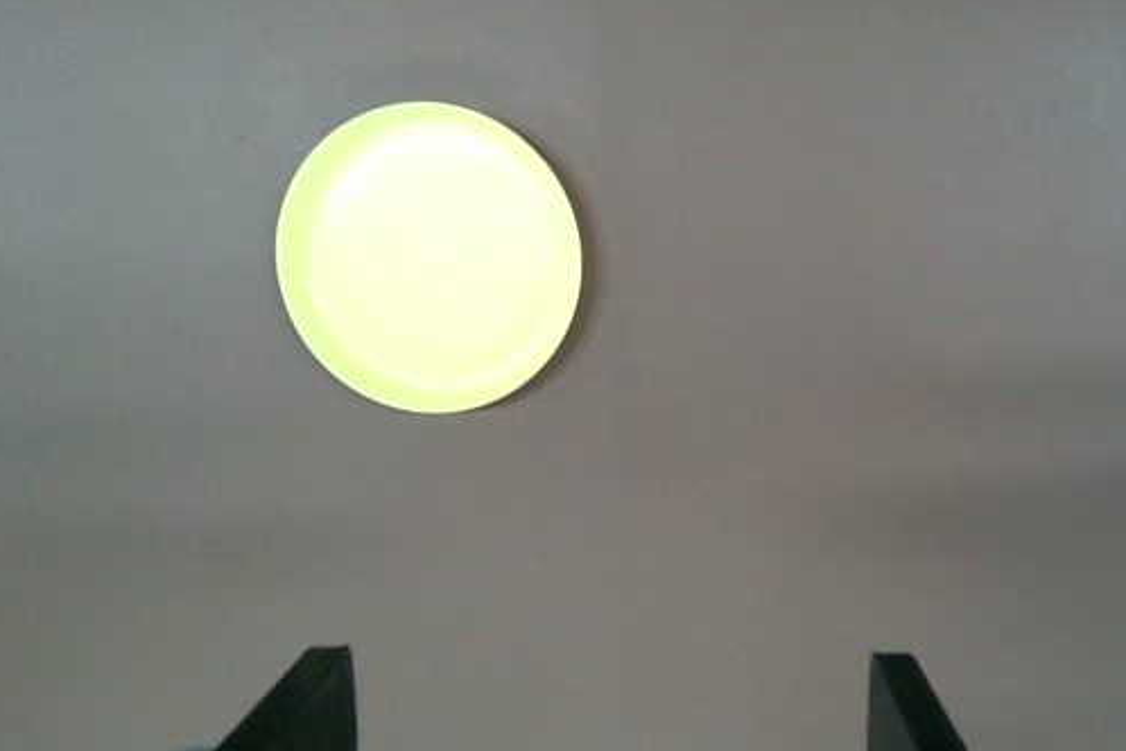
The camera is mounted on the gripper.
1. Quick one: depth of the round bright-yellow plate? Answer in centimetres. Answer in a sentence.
The photo places the round bright-yellow plate at a depth of 52.7 cm.
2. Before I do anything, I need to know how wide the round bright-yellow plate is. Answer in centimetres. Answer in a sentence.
The real-world width of the round bright-yellow plate is close to 18.3 cm.
